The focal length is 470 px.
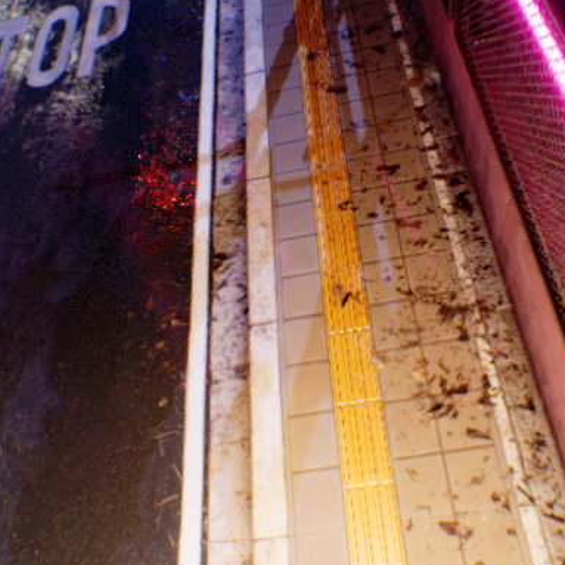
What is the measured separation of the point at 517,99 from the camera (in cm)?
274

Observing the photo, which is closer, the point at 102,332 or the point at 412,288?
the point at 412,288

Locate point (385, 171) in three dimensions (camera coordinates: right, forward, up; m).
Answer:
(0.92, 3.98, 0.98)

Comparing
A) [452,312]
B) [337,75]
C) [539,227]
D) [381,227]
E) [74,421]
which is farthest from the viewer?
[337,75]

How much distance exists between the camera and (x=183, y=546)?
3651mm

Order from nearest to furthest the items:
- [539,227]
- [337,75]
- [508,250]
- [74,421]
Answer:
[539,227], [508,250], [74,421], [337,75]

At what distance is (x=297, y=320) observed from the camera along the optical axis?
3746 millimetres

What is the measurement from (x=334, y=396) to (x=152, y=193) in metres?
2.77

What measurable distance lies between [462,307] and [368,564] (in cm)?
171

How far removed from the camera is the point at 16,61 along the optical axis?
6365 millimetres

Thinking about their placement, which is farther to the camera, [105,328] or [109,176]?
[109,176]

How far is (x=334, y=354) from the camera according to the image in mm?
3559

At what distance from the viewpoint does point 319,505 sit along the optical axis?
3.27 meters

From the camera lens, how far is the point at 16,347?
4643 millimetres

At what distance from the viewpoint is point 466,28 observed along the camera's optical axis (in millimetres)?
2839

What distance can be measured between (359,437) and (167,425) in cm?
153

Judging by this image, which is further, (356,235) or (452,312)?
(356,235)

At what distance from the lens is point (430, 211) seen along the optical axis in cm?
374

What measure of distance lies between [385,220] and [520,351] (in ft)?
4.64

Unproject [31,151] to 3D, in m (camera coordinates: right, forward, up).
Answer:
(-2.82, 5.60, 1.54)

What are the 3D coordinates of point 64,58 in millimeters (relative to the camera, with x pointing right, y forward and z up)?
(-2808, 6135, 2941)

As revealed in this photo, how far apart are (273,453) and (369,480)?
669mm

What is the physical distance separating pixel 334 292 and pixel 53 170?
141 inches
